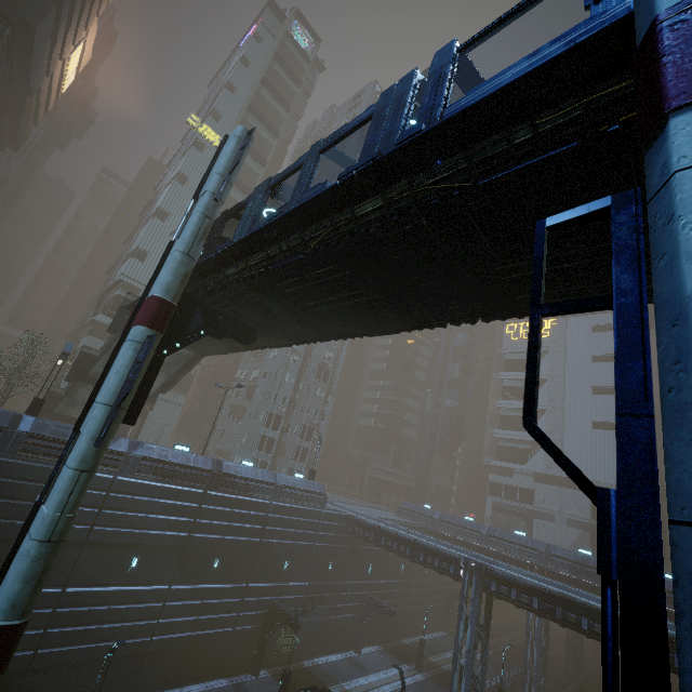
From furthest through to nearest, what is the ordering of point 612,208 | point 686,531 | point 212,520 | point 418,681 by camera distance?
point 418,681, point 212,520, point 612,208, point 686,531

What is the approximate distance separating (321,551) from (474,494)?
194ft

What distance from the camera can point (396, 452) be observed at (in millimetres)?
64562

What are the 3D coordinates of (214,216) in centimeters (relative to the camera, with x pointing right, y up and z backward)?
(-490, 482, -1290)

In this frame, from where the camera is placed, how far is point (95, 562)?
20.3 m

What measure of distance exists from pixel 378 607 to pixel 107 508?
2696 centimetres

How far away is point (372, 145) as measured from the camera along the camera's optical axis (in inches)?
305

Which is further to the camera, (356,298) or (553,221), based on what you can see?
(356,298)

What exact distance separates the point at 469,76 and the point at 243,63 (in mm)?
61294

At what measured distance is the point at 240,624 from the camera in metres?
26.0

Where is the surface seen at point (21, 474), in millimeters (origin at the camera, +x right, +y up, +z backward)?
(-17094, -6741, -18203)

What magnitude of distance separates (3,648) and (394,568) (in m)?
38.6

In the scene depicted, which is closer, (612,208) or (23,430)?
(612,208)

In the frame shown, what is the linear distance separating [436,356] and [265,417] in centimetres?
4356

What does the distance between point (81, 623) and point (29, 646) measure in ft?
7.10

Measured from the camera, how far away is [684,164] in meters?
2.11

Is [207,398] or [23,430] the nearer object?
[23,430]

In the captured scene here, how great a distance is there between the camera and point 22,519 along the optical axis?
59.9 feet

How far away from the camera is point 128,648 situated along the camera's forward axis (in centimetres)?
2097

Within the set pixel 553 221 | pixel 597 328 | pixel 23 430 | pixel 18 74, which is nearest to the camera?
pixel 553 221

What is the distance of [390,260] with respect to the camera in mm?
7969

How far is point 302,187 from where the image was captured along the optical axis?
9.61 m

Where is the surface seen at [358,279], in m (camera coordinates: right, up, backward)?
(0.33, 1.75, -9.09)
